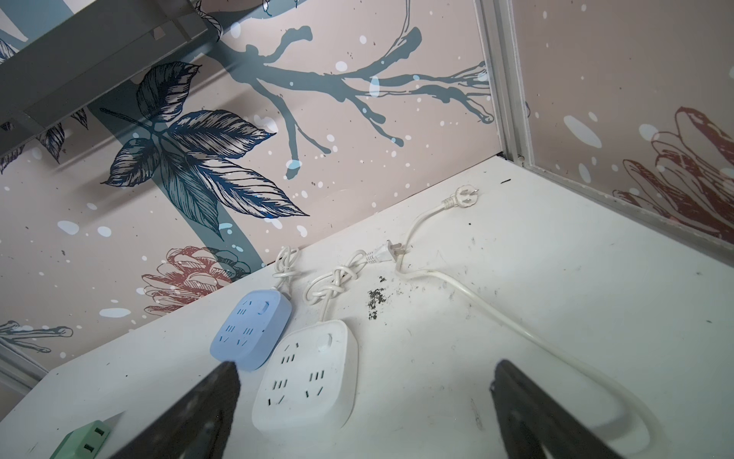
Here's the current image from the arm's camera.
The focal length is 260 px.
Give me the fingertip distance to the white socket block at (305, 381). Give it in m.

About 0.181 m.

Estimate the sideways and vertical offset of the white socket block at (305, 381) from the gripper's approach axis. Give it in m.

Shift 0.055 m to the left and 0.145 m down.

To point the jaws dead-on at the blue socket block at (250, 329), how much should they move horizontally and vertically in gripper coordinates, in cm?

To line the gripper up with the blue socket block at (250, 329) in its own frame, it should move 14.9 cm to the left and 18.0 cm down.

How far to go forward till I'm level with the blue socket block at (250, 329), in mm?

Looks like 186 mm.

